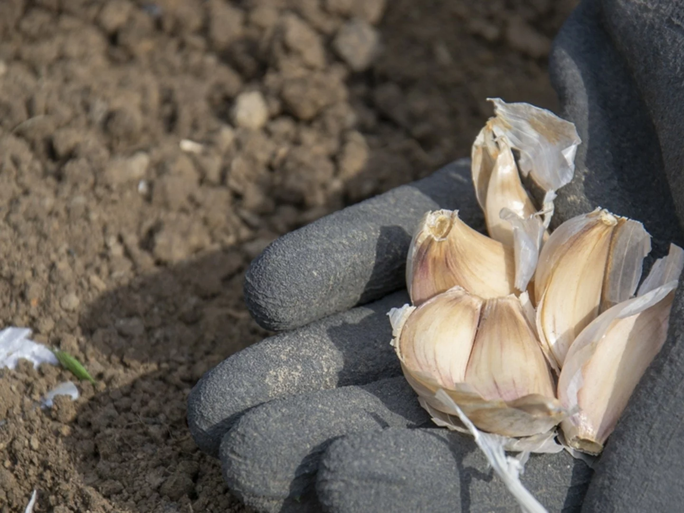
Query: How far back from the lens is the garlic clove @ [615, 358]?
Result: 27.2 cm
Query: how long is the garlic clove @ [615, 358] actually, not in the image
Result: 5.0 cm
